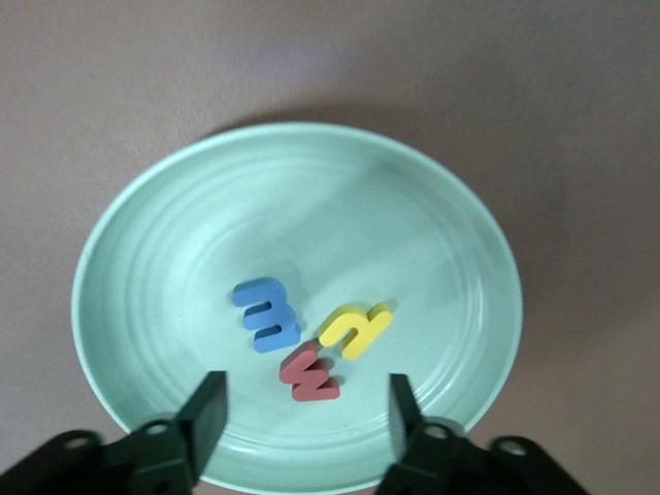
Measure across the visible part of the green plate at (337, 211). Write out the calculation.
Actual span ≈ 19.2 cm
Edges: (72, 308), (521, 308)
Span in the image = 521 - 72 = 449 px
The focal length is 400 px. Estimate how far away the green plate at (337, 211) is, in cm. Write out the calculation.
Depth = focal length · actual span / span in the image = 400 · 19.2 / 449 = 17.1 cm
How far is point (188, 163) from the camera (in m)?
0.151
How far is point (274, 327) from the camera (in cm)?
20.0
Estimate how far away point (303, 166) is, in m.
0.163
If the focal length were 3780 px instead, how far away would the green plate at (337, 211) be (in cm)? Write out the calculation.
Depth = focal length · actual span / span in the image = 3780 · 19.2 / 449 = 161.6 cm
